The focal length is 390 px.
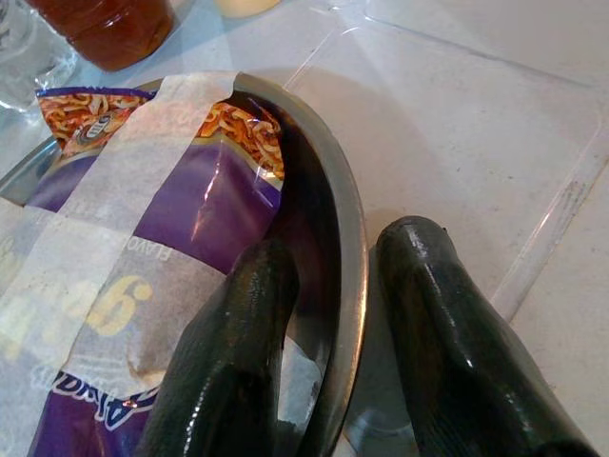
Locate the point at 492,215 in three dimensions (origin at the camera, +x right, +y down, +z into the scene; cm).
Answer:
(5.0, -0.2, 10.2)

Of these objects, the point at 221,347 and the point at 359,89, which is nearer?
the point at 221,347

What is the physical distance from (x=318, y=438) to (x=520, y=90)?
0.370 feet

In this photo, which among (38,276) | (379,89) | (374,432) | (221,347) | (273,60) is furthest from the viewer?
(273,60)

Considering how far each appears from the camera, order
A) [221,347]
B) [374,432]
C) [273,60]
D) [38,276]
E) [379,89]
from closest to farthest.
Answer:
1. [221,347]
2. [374,432]
3. [38,276]
4. [379,89]
5. [273,60]

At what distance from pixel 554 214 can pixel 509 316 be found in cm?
3.0

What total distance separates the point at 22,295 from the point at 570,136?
6.25 inches

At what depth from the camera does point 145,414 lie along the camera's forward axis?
85 mm

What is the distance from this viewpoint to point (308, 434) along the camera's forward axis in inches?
2.63

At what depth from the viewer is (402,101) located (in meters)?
0.130

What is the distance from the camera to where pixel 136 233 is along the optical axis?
0.107 meters

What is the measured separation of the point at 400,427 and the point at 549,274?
0.050 metres

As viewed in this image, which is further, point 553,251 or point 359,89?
point 359,89

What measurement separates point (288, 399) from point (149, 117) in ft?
0.328

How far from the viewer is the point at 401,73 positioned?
0.137 metres

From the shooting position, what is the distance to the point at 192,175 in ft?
0.372

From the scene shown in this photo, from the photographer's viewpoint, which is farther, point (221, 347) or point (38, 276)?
point (38, 276)

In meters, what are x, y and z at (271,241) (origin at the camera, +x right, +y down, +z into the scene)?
(-0.008, 0.004, 0.095)

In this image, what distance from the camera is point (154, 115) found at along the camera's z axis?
130 mm

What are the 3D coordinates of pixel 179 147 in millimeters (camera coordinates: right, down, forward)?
(-39, -24, 119)

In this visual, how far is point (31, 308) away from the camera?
104 mm

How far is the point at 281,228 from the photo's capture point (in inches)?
4.68

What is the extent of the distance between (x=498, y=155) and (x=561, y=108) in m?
0.023
